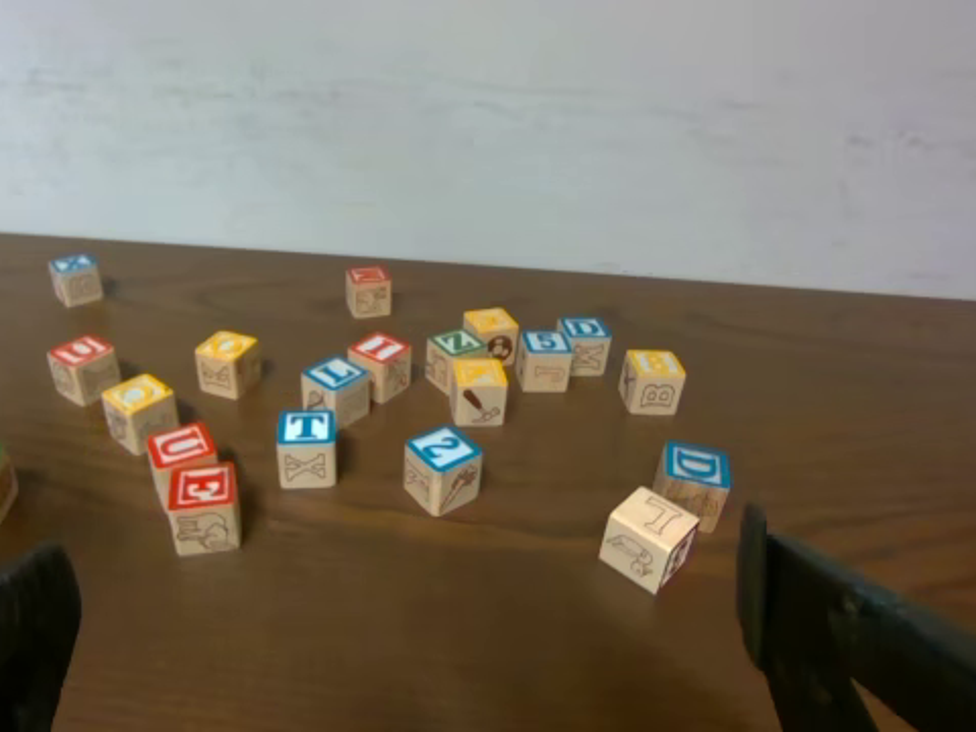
Input: If the red-faced cube at (379, 354) were mistakenly moved to exactly where the block at (649, 525) is, would it shift to the right or left?
Output: right
Input: When the wrist drifts left in the image from above the red-faced cube at (379, 354), is it going toward or away from the block at (649, 525)?
Output: away from
